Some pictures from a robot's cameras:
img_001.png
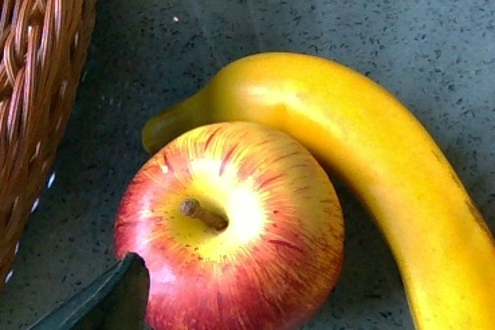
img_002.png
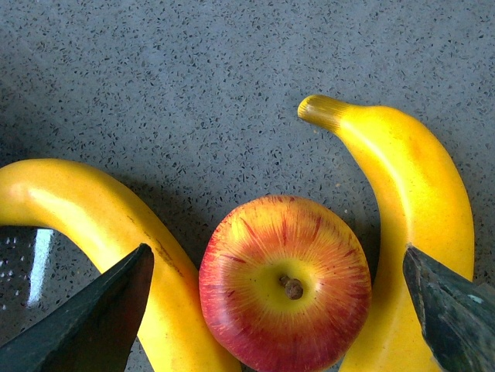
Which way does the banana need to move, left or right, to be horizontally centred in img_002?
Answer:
left
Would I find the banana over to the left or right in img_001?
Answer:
right
